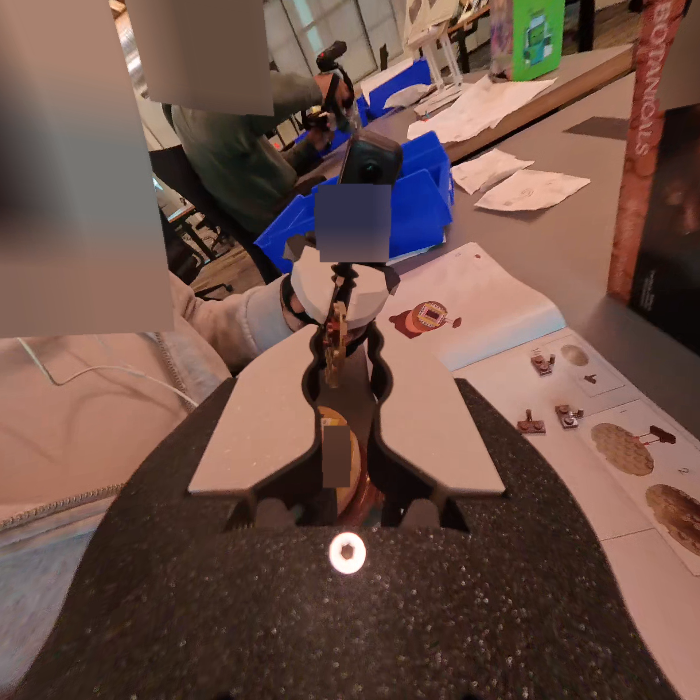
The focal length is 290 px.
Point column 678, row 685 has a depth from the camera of 12 centimetres.
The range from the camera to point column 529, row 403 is 22 centimetres.
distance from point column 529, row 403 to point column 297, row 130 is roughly 198 centimetres
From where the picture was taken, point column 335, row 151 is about 115 centimetres away.
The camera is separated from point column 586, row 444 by 19 centimetres.
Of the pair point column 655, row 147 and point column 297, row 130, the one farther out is point column 297, row 130.
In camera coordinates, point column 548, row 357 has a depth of 23 centimetres.
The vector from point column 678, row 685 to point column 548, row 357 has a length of 18 centimetres.
